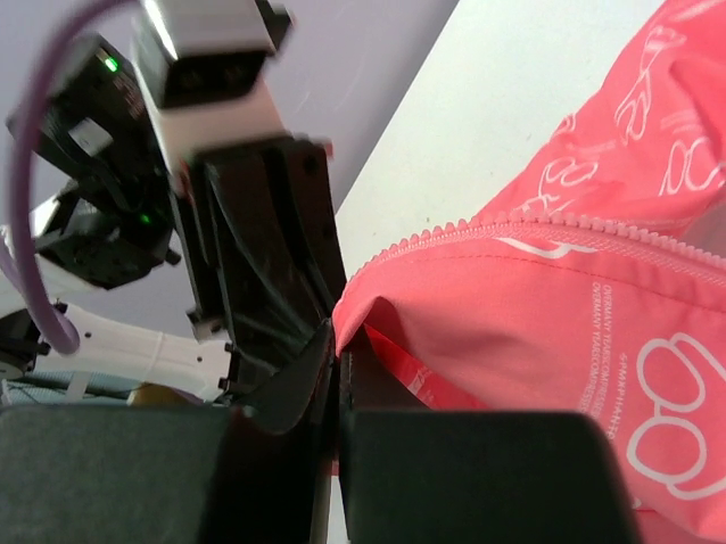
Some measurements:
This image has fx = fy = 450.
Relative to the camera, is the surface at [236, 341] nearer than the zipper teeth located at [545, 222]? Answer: No
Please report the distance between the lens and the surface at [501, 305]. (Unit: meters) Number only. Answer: 0.11
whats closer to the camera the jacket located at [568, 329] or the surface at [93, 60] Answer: jacket located at [568, 329]
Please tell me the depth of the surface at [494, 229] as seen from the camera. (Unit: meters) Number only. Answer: 0.12
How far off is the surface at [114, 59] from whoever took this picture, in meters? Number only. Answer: 0.22
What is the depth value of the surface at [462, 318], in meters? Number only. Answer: 0.11
